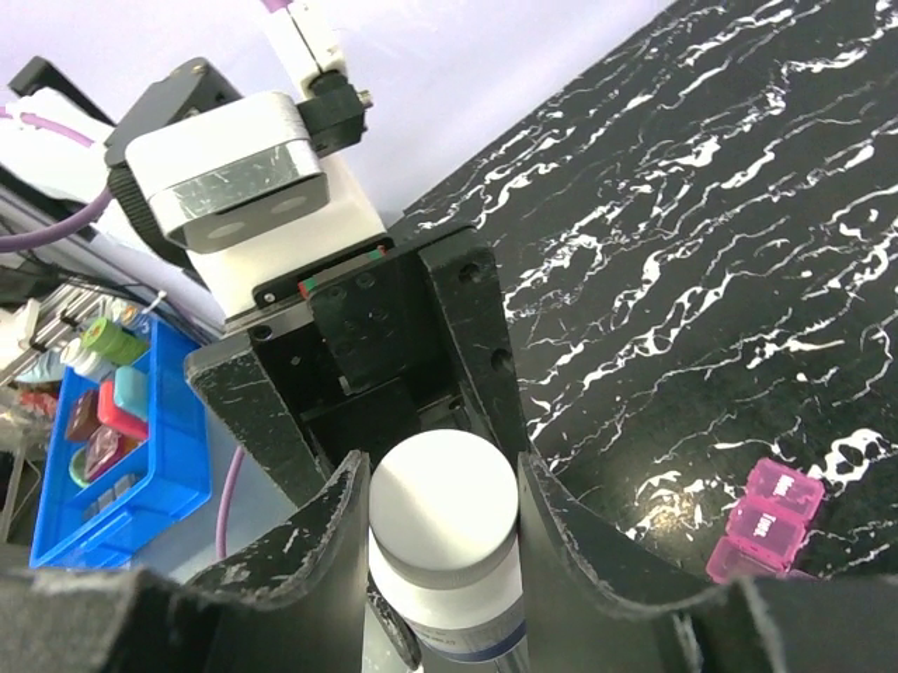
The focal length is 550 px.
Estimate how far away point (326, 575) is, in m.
0.08
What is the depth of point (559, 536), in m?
0.09
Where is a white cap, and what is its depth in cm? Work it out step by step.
Location: (444, 490)
Endpoints: (443, 429), (443, 588)
Size in the image = 588 - 429 = 159 px
Actual size ~ 3.7 cm
Distance = focal length * actual size / size in the image = 550 * 3.7 / 159 = 12.8 cm
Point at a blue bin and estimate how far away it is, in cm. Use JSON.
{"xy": [170, 466], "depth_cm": 58.9}
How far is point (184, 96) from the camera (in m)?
0.20
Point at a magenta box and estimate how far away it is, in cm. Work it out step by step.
Location: (796, 494)
Endpoints: (775, 507), (794, 470)
Size in the image = sqrt((794 - 775)**2 + (507 - 470)**2) = 42 px
Actual size ~ 2.6 cm
Distance = focal length * actual size / size in the image = 550 * 2.6 / 42 = 34.0 cm
